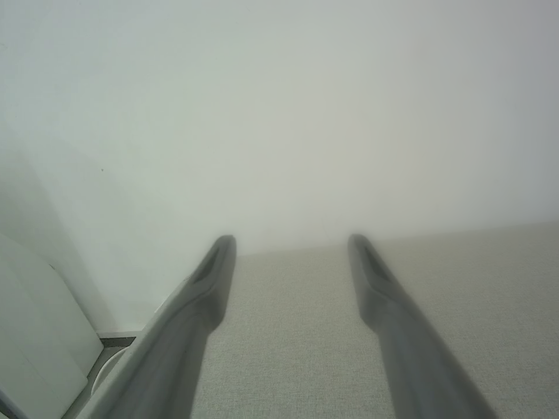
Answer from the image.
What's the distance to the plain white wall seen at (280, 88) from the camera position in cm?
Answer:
58.3 centimetres.
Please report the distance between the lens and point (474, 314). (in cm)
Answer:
It's 29.3 centimetres away.
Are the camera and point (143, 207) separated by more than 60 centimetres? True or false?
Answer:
true
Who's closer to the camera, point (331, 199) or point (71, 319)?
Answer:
Point (331, 199), by the look of it.
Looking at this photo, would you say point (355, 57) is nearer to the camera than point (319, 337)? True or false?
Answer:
false
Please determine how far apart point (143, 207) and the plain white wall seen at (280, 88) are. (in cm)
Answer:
About 46.3 centimetres.
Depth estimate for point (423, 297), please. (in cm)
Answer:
Approximately 33.7 centimetres.
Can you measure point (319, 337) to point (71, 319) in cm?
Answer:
About 86.6 centimetres.
